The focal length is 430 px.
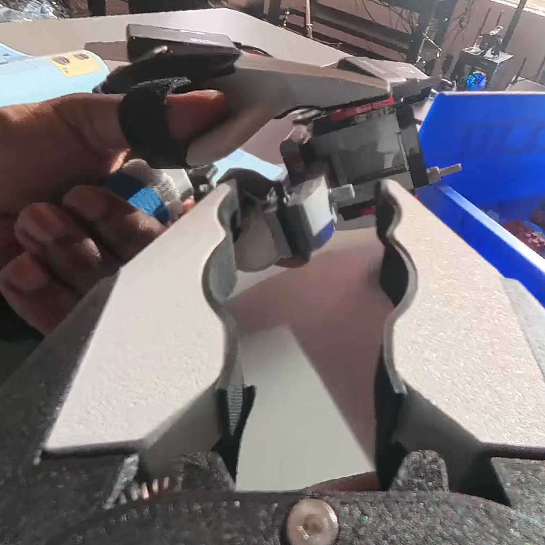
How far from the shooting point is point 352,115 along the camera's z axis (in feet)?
0.519

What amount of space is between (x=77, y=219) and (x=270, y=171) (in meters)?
0.214

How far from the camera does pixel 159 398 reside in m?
0.073

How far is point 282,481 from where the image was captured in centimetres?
18.6

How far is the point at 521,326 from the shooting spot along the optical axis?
3.18 inches

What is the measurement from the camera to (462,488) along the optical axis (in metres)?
0.069

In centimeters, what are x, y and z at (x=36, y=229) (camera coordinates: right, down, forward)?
(-8.0, -1.6, 15.8)

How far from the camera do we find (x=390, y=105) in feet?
0.502

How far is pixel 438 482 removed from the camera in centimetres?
6.0

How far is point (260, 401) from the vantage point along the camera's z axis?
209 millimetres

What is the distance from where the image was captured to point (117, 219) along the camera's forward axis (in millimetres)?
167

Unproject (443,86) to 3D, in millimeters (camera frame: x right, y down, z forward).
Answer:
(253, -275, 588)

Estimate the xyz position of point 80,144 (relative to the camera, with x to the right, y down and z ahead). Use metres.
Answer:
(-0.073, -0.051, 0.171)
